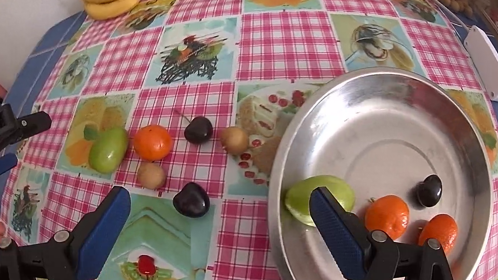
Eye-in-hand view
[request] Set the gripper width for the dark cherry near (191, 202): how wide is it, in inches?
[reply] Roughly 1.1 inches.
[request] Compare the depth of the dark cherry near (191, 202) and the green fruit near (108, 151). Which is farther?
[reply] The green fruit.
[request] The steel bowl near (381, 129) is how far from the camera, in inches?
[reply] Roughly 6.9 inches.
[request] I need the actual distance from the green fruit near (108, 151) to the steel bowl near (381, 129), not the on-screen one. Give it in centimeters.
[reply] Roughly 27.1 centimeters.
